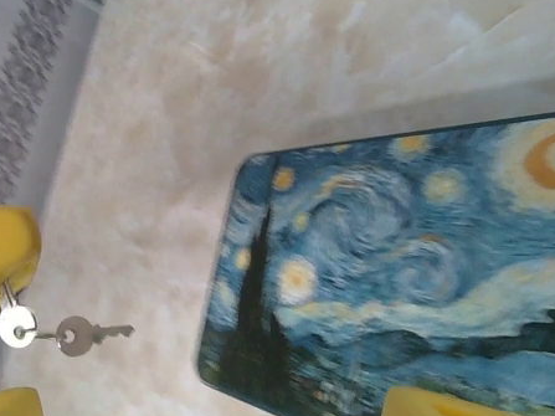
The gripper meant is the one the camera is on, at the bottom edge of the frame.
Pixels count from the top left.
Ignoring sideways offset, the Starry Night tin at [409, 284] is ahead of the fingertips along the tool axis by 8.8 cm.
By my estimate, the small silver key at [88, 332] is 18.0 cm from the camera.
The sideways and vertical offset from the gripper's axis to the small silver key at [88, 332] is 4.5 cm to the left and 4.0 cm down.
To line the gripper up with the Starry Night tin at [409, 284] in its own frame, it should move 7.5 cm to the right and 2.8 cm down.
